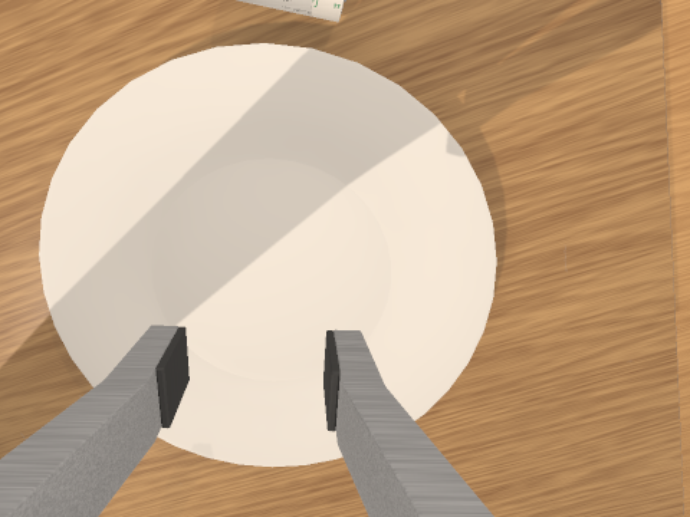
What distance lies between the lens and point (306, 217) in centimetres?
23.1

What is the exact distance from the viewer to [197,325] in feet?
0.81

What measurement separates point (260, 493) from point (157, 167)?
25.3 centimetres

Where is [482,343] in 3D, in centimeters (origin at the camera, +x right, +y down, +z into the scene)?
(8.9, 5.7, 27.6)

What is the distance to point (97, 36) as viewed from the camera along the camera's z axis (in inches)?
7.59

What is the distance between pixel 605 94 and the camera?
0.23m

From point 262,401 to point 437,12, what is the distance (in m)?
0.25

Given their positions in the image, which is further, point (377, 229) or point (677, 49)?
point (677, 49)

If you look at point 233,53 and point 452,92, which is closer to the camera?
point 233,53

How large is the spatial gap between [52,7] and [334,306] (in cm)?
21.8

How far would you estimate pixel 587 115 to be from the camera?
232mm

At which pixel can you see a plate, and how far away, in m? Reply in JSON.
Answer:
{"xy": [268, 241], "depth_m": 0.234}

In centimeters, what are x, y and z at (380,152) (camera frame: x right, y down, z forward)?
(1.8, -5.6, 21.5)

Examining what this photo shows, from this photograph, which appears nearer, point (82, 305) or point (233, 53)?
point (233, 53)

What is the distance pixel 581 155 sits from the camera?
0.24 m

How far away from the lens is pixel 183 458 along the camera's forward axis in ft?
0.94

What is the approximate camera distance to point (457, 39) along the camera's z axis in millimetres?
212

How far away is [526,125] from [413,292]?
0.11m
